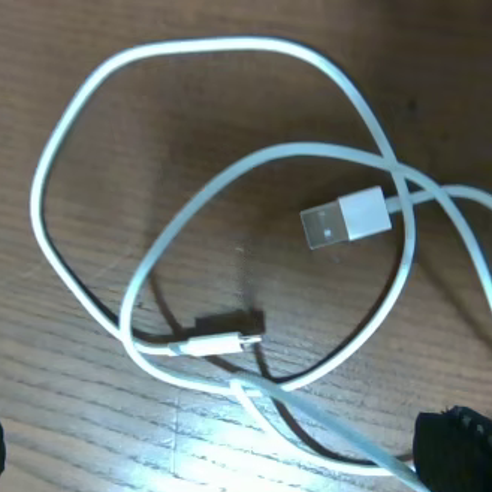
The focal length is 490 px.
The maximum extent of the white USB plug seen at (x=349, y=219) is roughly 2.5 cm.
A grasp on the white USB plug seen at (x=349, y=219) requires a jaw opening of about 1.4 cm.
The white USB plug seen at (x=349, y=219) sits 15.2 cm from the camera.
